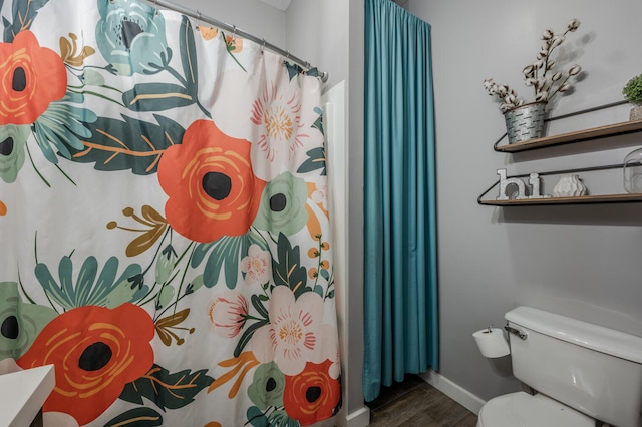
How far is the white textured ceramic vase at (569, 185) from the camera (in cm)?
102.5
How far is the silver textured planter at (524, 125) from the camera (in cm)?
109.5
